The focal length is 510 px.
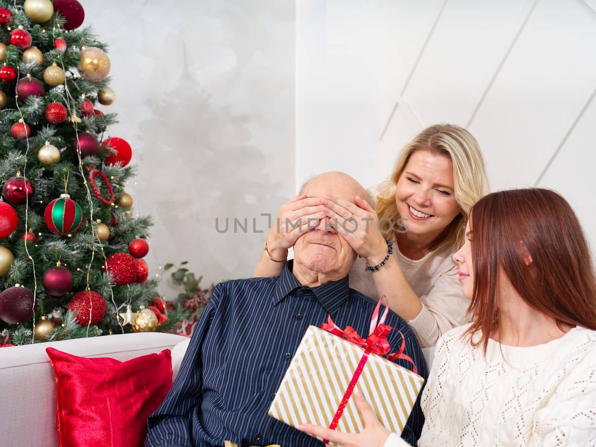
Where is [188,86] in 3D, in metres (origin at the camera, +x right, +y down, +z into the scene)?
(-0.88, -1.10, 4.09)

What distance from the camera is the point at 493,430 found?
3.97 ft

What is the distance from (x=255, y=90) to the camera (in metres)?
4.45

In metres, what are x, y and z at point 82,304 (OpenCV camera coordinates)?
(-0.98, 0.37, 2.34)

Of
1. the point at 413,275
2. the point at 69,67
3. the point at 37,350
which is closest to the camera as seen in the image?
the point at 37,350

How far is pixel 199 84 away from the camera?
4142 millimetres

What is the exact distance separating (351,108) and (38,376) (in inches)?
119

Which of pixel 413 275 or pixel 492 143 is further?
pixel 492 143

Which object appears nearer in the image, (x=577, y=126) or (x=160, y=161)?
(x=577, y=126)

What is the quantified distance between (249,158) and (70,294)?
2.27m

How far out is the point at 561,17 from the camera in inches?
98.3

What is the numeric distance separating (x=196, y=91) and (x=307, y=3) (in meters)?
1.32

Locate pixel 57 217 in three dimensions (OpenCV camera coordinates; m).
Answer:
(-1.06, -0.03, 2.25)

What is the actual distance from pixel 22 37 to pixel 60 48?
0.17 metres

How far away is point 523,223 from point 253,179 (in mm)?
3381

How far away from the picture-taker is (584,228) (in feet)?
7.84

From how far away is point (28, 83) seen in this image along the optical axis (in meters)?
2.34

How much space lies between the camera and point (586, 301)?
120 cm

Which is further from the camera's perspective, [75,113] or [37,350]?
[75,113]

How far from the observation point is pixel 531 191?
50.2 inches

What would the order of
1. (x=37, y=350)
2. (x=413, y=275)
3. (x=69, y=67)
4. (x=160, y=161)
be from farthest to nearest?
1. (x=160, y=161)
2. (x=69, y=67)
3. (x=413, y=275)
4. (x=37, y=350)

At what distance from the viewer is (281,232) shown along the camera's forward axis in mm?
1724

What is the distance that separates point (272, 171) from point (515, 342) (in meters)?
3.45
